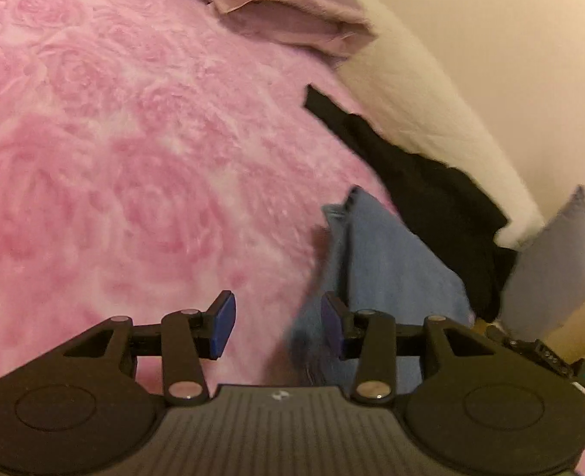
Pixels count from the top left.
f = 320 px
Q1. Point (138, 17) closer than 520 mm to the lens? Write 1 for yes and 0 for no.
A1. 1

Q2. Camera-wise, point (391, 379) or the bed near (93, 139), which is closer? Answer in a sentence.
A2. It's point (391, 379).

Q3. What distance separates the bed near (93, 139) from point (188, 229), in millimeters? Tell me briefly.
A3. roughly 106 mm

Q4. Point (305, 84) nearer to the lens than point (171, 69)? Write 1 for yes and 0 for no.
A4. 0

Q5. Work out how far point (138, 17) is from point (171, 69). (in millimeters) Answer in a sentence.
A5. I'd say 116 mm.

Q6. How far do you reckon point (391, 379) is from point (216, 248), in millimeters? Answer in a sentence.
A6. It comes to 196 mm.

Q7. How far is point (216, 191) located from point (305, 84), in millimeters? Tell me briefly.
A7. Estimated: 446 mm.

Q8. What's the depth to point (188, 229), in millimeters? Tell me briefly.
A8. 232 mm, roughly.

